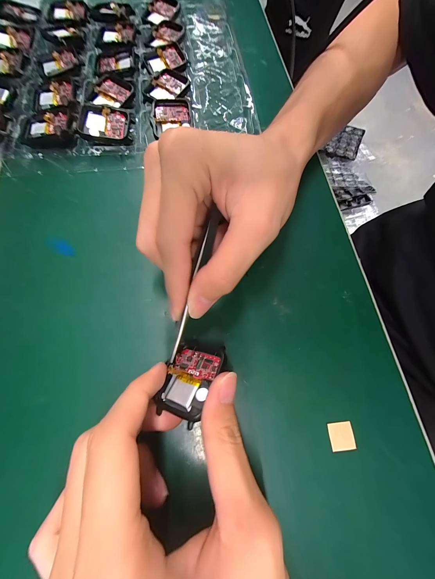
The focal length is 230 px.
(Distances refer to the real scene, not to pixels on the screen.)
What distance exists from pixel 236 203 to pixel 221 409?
0.11 meters

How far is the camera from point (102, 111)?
0.21 metres

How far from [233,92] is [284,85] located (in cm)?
9.9

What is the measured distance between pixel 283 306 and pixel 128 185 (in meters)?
0.19

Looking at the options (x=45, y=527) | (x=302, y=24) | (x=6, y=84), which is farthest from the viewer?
(x=302, y=24)

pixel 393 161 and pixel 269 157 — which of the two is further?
pixel 393 161

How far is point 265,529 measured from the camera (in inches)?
3.51

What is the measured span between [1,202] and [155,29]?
0.26m

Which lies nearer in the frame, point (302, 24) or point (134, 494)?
point (134, 494)

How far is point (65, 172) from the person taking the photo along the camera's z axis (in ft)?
0.67

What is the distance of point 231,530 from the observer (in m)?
0.09

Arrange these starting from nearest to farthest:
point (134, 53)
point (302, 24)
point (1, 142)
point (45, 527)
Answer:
point (45, 527) → point (1, 142) → point (134, 53) → point (302, 24)

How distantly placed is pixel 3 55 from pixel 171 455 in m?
0.41

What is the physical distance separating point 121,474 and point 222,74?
1.174ft

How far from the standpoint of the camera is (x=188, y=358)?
148mm

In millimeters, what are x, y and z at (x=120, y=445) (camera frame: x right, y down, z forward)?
(-40, 65, 94)

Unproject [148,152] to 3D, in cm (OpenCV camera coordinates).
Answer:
(-4.0, -7.9, 13.1)

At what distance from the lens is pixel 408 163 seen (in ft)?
3.95

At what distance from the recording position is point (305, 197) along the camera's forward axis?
169 mm

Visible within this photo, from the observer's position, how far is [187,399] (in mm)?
130

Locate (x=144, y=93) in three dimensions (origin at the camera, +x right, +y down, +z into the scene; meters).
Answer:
(-0.073, -0.199, 0.230)

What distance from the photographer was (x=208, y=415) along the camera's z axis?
11.4 centimetres

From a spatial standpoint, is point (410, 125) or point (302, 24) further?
point (410, 125)
